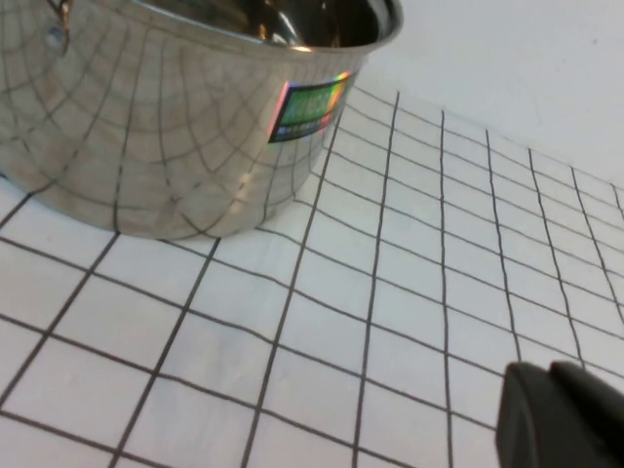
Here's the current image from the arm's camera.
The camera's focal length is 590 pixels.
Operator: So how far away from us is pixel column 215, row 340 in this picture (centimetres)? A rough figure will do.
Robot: ~28 cm
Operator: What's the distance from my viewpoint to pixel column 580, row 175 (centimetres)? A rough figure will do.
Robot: ~58 cm
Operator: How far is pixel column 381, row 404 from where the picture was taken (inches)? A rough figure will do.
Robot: ~11 in
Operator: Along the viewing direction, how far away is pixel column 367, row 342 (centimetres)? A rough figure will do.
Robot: ~32 cm
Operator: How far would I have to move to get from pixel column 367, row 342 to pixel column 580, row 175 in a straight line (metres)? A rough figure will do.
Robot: ~0.37 m
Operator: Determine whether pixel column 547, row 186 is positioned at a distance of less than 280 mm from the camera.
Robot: nope
